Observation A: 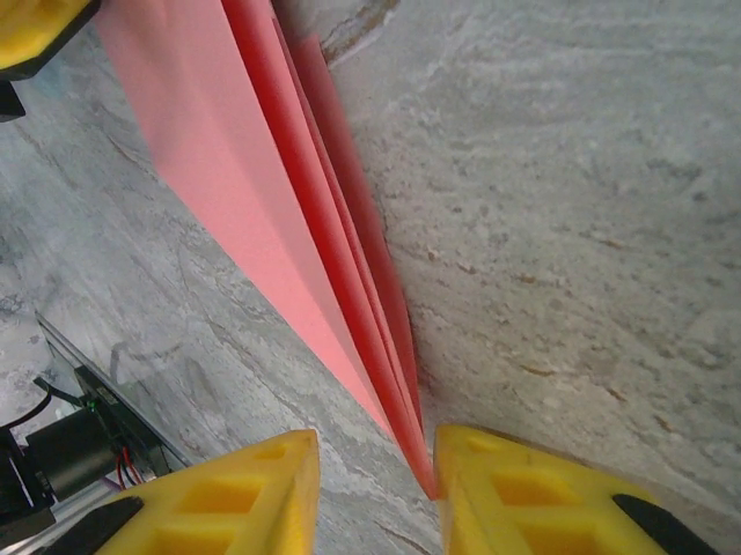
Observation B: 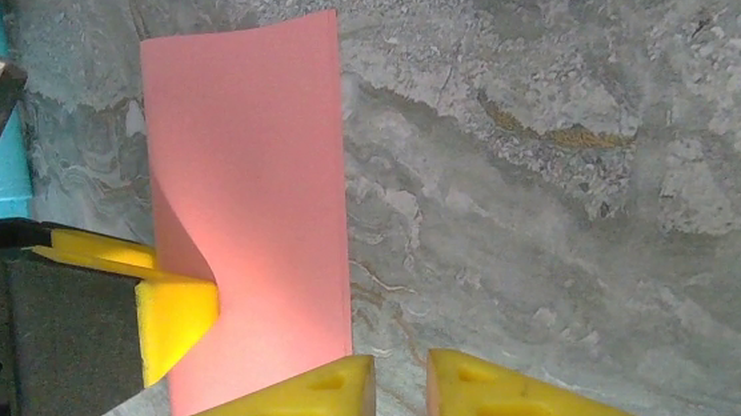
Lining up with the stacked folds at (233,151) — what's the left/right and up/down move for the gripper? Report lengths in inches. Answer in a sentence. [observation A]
The horizontal and vertical correction to target the stacked folds at (233,151) is 1.4in left and 2.0in up.

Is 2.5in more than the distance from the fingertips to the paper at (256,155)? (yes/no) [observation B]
no

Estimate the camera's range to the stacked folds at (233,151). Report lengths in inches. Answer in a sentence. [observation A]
The stacked folds at (233,151) lies at roughly 4.5in from the camera.

